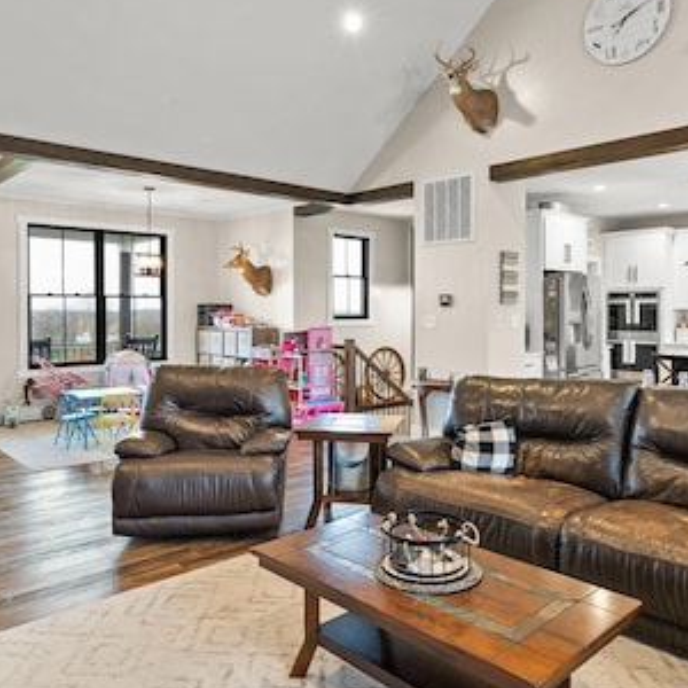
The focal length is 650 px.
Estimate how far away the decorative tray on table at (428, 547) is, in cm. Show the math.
Edges: (375, 571), (482, 571)
Actual span: about 35.3 cm
Span in the image = 482 - 375 = 107 px
Depth = focal length * actual span / span in the image = 650 * 35.3 / 107 = 214.4 cm
